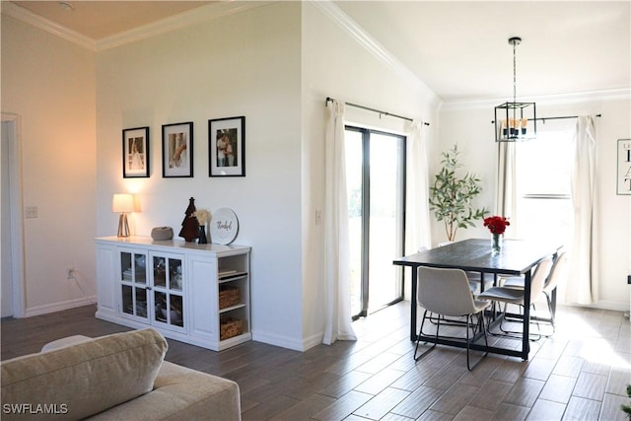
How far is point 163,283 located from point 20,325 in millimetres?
1635

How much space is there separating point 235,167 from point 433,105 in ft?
11.9

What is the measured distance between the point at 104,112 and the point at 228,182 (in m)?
2.20

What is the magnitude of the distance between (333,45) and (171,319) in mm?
2949

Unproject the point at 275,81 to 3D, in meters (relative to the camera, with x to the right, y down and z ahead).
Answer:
(-0.35, -1.12, 4.14)

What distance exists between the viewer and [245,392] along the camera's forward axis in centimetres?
322

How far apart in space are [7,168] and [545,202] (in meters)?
6.51

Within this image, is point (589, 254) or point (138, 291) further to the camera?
point (589, 254)

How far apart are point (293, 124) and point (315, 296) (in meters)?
1.53

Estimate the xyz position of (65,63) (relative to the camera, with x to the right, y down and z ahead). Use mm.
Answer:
(-2841, -1670, 5434)

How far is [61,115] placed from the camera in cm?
544

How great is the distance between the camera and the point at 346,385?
338 cm

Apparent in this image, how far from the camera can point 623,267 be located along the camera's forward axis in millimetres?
5914

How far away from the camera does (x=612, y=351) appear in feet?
13.8

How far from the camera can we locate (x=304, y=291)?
4117 mm

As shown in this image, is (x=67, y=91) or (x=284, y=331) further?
(x=67, y=91)

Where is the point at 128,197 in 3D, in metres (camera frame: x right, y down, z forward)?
(-2.03, -0.14, 5.20)

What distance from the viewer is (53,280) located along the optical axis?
5395 millimetres

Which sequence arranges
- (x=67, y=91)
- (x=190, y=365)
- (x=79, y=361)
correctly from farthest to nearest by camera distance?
(x=67, y=91)
(x=190, y=365)
(x=79, y=361)

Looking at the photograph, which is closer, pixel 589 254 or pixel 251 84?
pixel 251 84

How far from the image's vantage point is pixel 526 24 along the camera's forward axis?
4094 mm

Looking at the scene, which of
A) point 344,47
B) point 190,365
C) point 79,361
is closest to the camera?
point 79,361

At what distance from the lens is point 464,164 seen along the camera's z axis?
6980 millimetres
